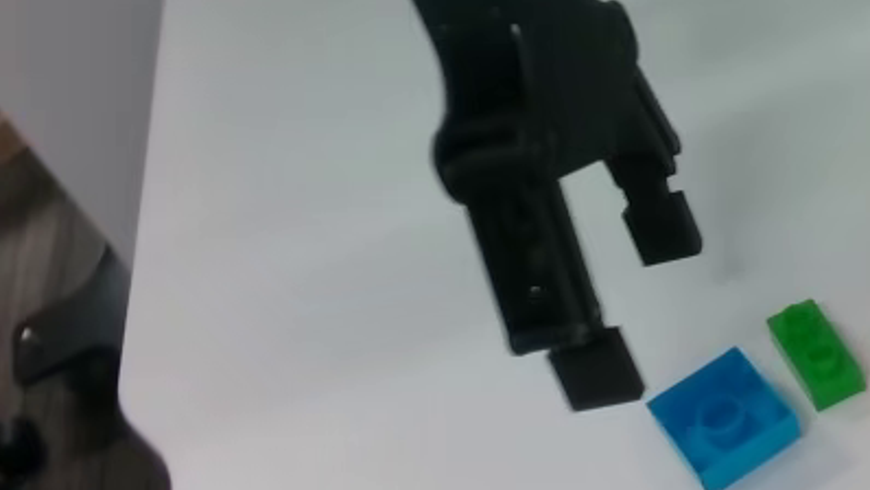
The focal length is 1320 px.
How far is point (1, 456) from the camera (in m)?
1.445
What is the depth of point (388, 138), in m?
0.544
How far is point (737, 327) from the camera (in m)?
0.405
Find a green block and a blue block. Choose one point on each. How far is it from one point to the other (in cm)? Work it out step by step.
Green block: pixel (831, 377), depth ~ 36.8 cm
Blue block: pixel (724, 416), depth ~ 36.9 cm
Offset in the image plane ~ 3.2 cm
Depth offset = 36.9 - 36.8 = 0.1 cm
Straight-line distance = sqrt(offset in the image plane**2 + depth offset**2) = sqrt(3.2**2 + 0.1**2) = 3.2 cm
